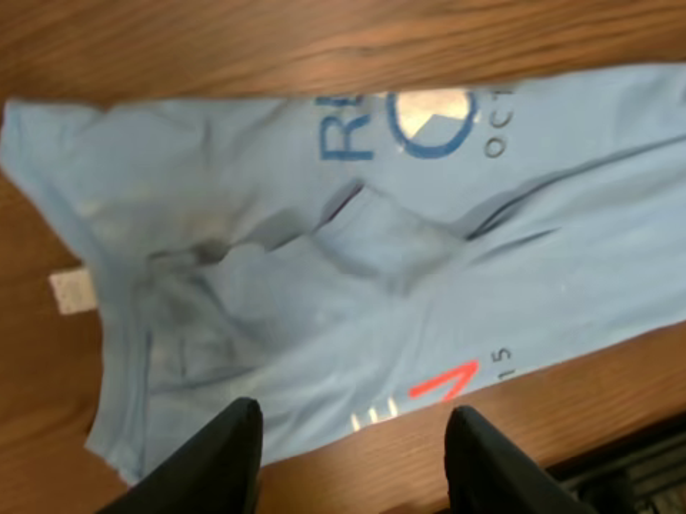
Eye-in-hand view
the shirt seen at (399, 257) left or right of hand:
right
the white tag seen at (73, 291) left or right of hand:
left
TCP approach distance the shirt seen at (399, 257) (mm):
215
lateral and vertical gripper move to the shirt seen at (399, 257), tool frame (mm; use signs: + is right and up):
(29, -67)
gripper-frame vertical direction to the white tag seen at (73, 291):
down
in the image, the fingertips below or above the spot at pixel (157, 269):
below
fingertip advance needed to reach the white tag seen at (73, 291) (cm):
17.5
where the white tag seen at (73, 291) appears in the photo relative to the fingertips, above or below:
above
